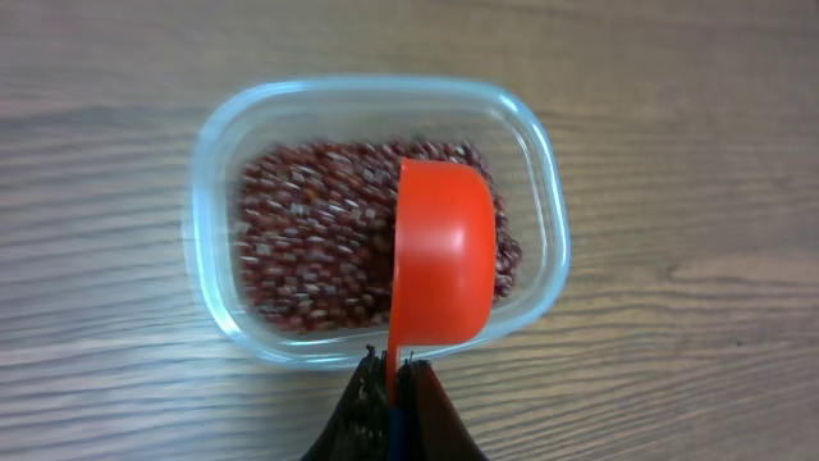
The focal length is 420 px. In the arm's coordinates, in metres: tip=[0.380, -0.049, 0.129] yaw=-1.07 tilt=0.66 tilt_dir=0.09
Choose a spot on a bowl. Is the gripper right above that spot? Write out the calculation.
Bowl: pixel (342, 108)
Going straight down, the gripper lands at: (353, 348)
Offset right in the image ≈ -0.007 m
Offset up in the image ≈ 0.101 m
Image right, in the arm's axes = (cos(yaw), sin(yaw)) = (cos(-1.07), sin(-1.07)) = (0.480, -0.877)
Image up, in the arm's axes = (-sin(yaw), cos(yaw)) = (0.877, 0.480)
Move = offset right * image right + offset up * image up = -0.007 * (0.480, -0.877) + 0.101 * (0.877, 0.480) = (0.085, 0.055) m
New position = tip + move = (0.380, -0.049) + (0.085, 0.055) = (0.465, 0.006) m
Length of the move = sqrt(0.085^2 + 0.055^2) = 0.101 m
Lined up (within 0.02 m)? 0.101 >= 0.02, so no
